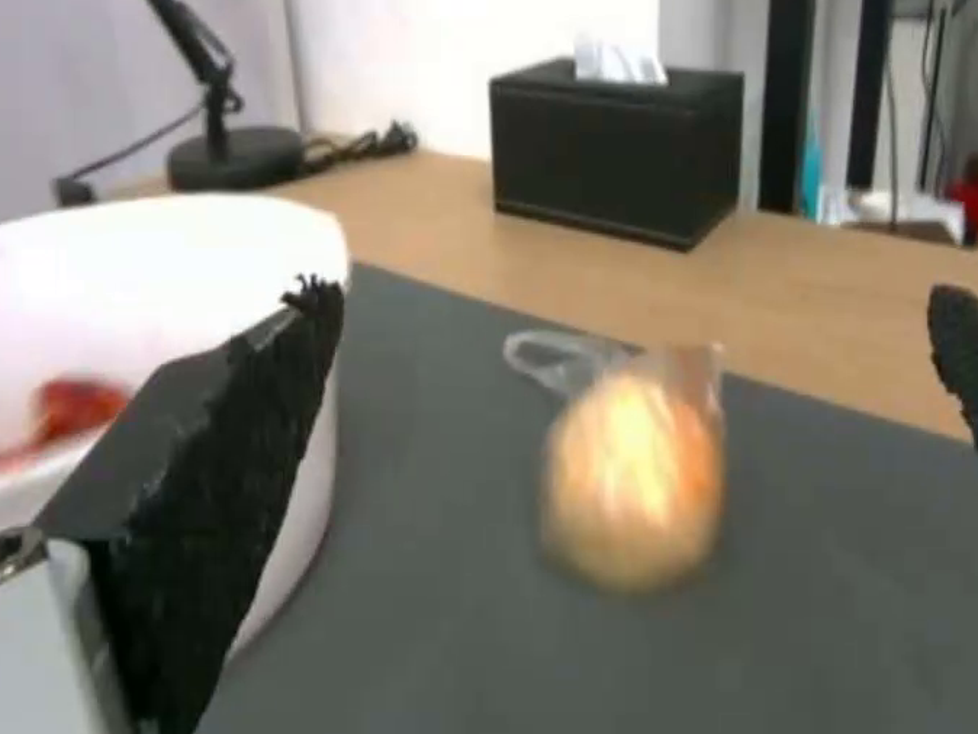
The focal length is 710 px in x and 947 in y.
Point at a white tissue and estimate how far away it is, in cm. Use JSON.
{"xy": [601, 61], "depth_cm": 63.5}
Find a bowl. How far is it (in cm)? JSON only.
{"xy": [108, 289], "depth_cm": 35.5}
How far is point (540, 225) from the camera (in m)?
0.630
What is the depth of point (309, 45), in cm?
89.6
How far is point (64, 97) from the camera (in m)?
0.996
